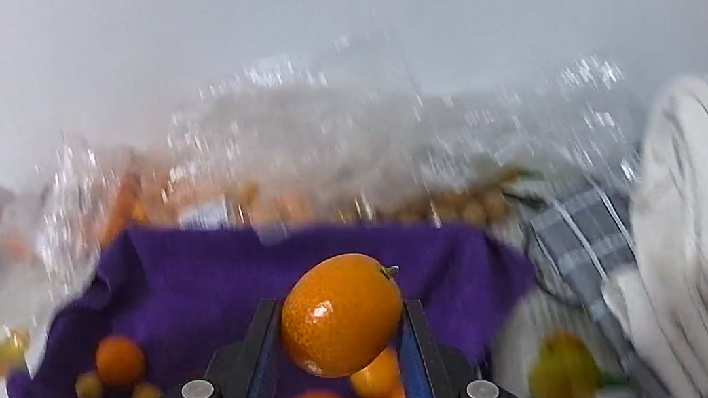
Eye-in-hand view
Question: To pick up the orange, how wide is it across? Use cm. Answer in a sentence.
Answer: The orange is approximately 3.6 centimeters in width.

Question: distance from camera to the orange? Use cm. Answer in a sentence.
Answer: From the lens, the orange is about 10.3 centimeters away.

